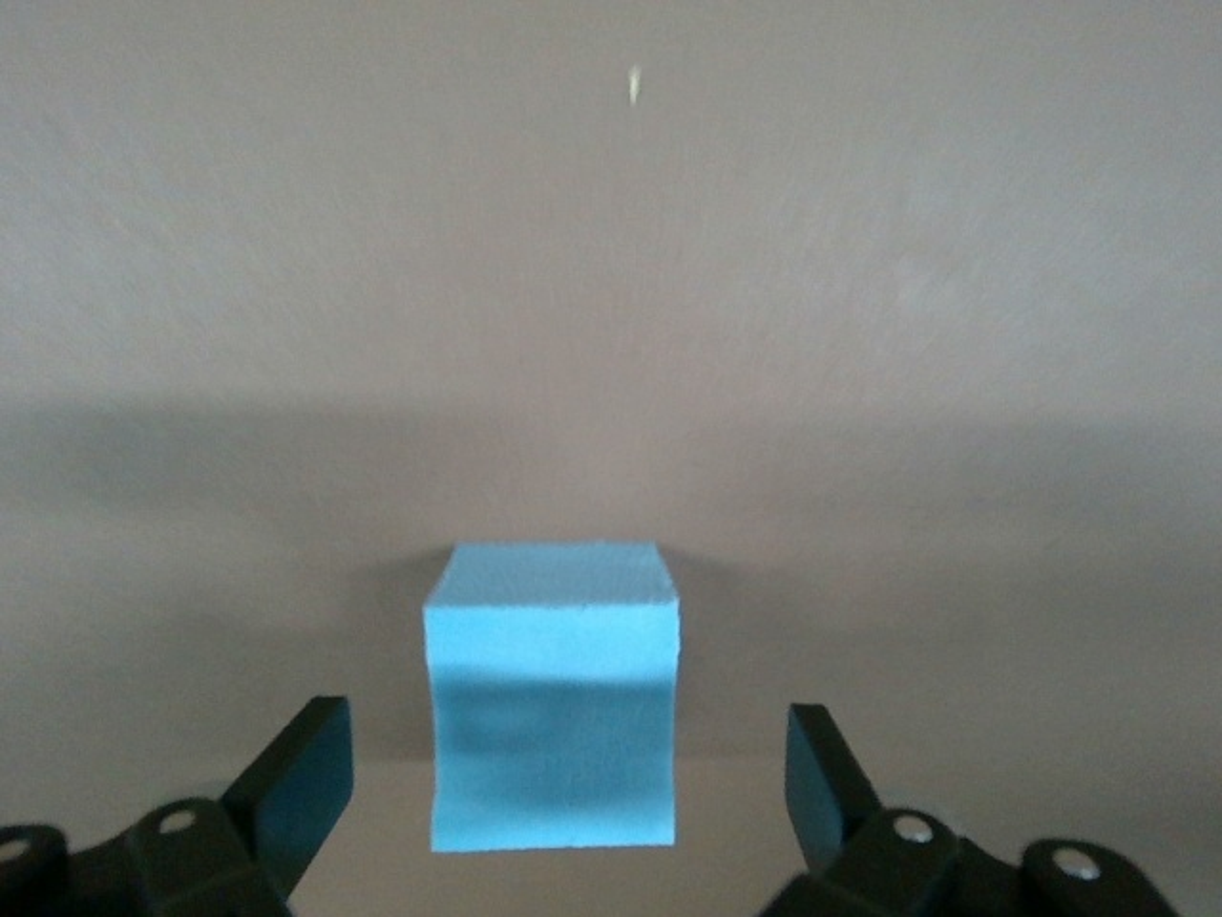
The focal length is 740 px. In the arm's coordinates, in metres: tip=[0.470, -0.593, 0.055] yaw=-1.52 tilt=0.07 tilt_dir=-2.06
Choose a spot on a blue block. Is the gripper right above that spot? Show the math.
Blue block: pixel (550, 719)
Where the gripper would land: (570, 746)
Error right in the picture ≈ -0.005 m
Error up in the picture ≈ 0.007 m
Picture right, in the arm's axes = (cos(yaw), sin(yaw)) = (cos(-1.52), sin(-1.52)) = (0.051, -0.999)
Picture up, in the arm's axes = (-sin(yaw), cos(yaw)) = (0.999, 0.051)
Move = error right × picture right + error up × picture up = -0.005 × (0.051, -0.999) + 0.007 × (0.999, 0.051) = (0.007, 0.005) m
Goal = tip + move = (0.470, -0.593) + (0.007, 0.005) = (0.477, -0.588) m
Length of the move = √(0.007² + 0.005²) = 0.009 m
Lined up (within 0.02 m)? 0.009 < 0.02, so yes
